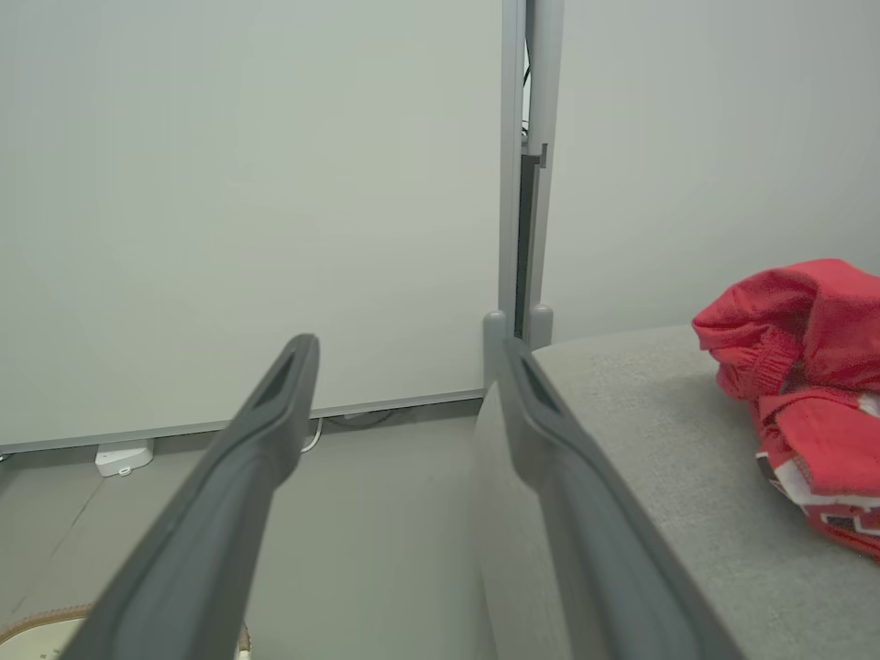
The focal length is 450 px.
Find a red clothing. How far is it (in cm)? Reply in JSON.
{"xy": [854, 412], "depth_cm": 21.7}
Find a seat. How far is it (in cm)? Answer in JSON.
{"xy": [653, 440], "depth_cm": 31.8}
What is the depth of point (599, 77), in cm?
58.3
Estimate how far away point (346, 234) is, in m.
0.66
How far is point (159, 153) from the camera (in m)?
0.58
